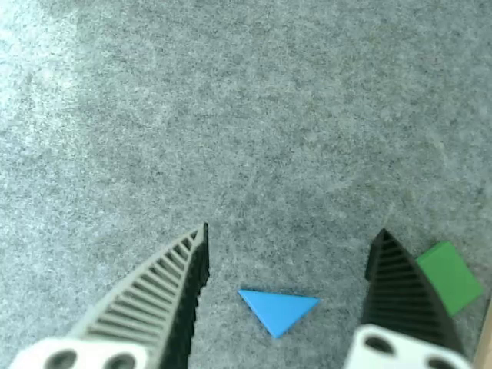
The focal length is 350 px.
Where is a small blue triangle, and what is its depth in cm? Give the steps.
Pixel: (277, 310)
Edge pixels: (274, 337), (279, 294)
Apparent span = √((279 − 274)² + (337 − 294)²) = 43 px
Real span ≈ 2.1 cm
Depth = focal length × real span ÷ apparent span = 350 × 2.1 ÷ 43 = 17.1 cm
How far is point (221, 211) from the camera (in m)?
0.190
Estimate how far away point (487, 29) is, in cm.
19.5
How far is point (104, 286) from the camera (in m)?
0.184
